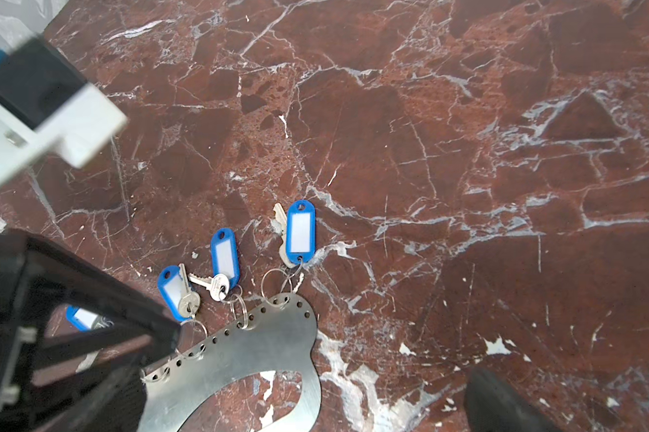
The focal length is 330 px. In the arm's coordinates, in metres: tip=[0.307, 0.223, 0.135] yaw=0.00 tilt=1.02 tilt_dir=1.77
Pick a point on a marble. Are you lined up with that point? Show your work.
Marble: pixel (257, 211)
Spot straight below the gripper: (358, 390)
Gap right in the picture ≈ -0.070 m
Gap up in the picture ≈ 0.121 m
Picture right, in the arm's axes = (cos(yaw), sin(yaw)) = (cos(0.00), sin(0.00)) = (1.000, 0.000)
Picture up, in the arm's axes = (-sin(yaw), cos(yaw)) = (0.000, 1.000)
Move = gap right * picture right + gap up * picture up = -0.070 * (1.000, 0.000) + 0.121 * (0.000, 1.000) = (-0.070, 0.121) m
Target = tip + move = (0.307, 0.223) + (-0.070, 0.121) = (0.237, 0.344) m
Length of the move = sqrt((-0.070)^2 + 0.121^2) = 0.140 m
Lined up (within 0.02 m)? 0.140 >= 0.02, so no
